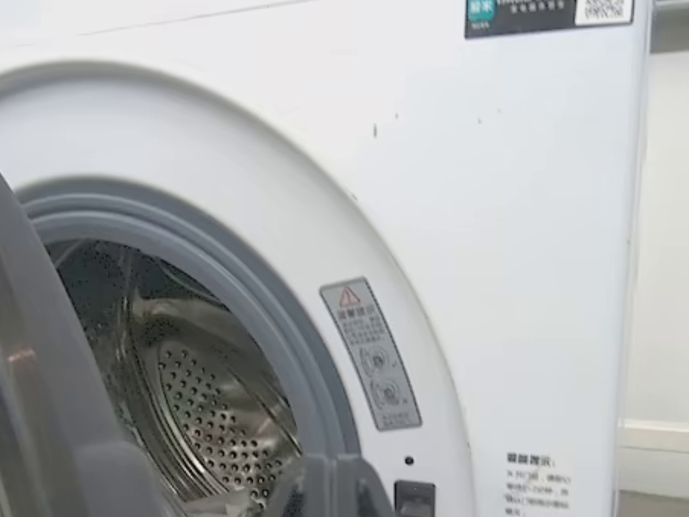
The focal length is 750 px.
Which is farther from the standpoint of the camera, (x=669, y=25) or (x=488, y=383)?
(x=669, y=25)

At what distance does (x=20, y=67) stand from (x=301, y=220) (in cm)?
18.3

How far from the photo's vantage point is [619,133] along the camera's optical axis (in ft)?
1.041

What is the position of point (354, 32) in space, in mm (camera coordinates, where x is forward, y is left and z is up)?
(353, -5, 101)

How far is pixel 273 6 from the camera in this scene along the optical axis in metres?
0.366

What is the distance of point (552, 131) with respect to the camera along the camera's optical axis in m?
0.326

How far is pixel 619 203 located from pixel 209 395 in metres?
0.548

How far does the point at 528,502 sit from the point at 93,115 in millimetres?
304

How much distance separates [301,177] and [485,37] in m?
0.106

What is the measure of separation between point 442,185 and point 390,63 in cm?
6.0

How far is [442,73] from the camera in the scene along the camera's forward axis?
34.0 cm

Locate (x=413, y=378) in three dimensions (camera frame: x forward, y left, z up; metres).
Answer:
(0.368, -0.035, -0.061)

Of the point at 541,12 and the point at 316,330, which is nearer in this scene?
the point at 541,12

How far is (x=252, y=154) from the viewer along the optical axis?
0.383m

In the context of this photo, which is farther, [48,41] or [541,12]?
[48,41]

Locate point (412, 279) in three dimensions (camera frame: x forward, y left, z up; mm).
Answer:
(350, -32, -11)

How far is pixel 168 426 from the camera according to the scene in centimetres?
77.7

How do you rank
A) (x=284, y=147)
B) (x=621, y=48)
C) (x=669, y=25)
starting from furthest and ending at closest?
(x=669, y=25), (x=284, y=147), (x=621, y=48)

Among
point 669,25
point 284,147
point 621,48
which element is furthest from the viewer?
point 669,25

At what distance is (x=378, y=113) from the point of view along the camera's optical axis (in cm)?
35.1

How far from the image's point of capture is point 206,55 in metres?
0.379

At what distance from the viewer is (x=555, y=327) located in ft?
1.083

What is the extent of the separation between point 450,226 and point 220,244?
125 millimetres
